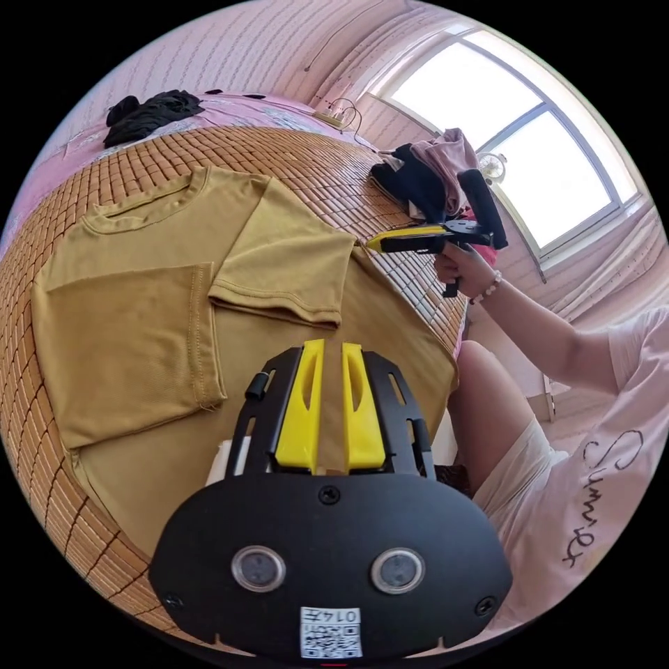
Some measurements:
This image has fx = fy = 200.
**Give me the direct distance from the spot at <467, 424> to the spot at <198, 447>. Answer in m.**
0.471 meters

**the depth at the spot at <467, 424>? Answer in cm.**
The depth is 35.5 centimeters.

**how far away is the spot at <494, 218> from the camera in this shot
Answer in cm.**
Maybe 17.0 centimeters.

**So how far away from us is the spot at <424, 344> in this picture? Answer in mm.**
About 306 millimeters.

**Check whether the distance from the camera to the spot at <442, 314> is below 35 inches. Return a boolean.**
true

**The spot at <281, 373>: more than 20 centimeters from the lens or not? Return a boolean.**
false

